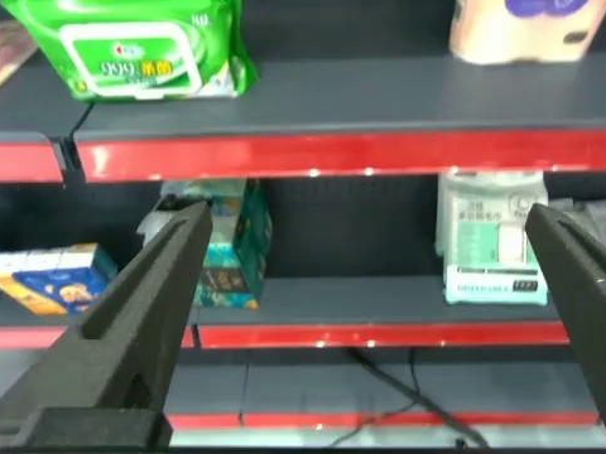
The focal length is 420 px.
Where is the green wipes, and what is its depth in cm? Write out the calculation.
Pixel: (126, 51)
Edge pixels: (43, 50), (245, 50)
Span in the image = 245 - 43 = 202 px
Physical span ~ 19.8 cm
Depth = focal length * physical span / span in the image = 420 * 19.8 / 202 = 41.2 cm
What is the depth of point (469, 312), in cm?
73.6
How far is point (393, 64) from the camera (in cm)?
48.3
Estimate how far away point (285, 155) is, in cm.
41.5
